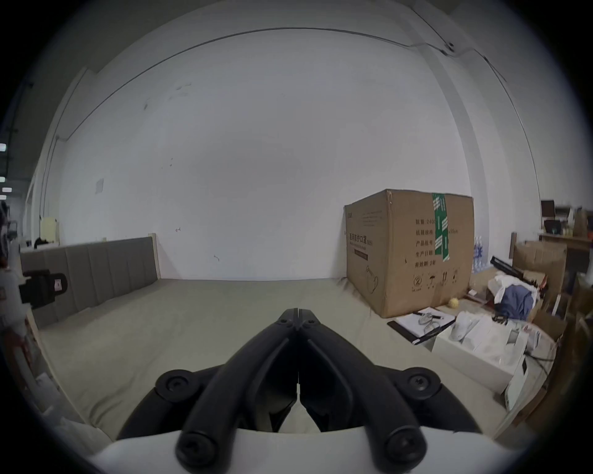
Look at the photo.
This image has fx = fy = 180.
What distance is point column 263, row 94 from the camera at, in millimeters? 1119
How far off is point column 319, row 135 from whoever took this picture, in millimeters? 1150
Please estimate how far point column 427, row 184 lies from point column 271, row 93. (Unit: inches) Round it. 59
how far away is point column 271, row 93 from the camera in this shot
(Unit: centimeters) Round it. 112
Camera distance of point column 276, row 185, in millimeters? 1173
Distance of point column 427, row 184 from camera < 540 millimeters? No.
